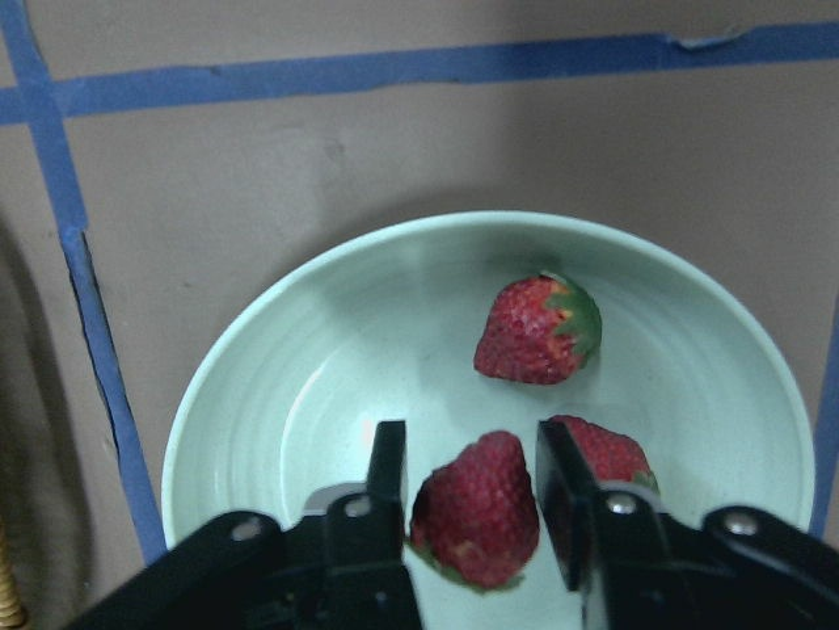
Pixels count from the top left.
In the wrist camera's frame, what's the left/right, up/down and forward/back translation from the plate located at [365, 335] to the strawberry located at [473, 519]? (Unit: cm)
right 3.0cm; down 4.4cm; back 3.6cm
Compared with 6cm, is the strawberry located at [473, 519] narrower? Return a boolean.
true
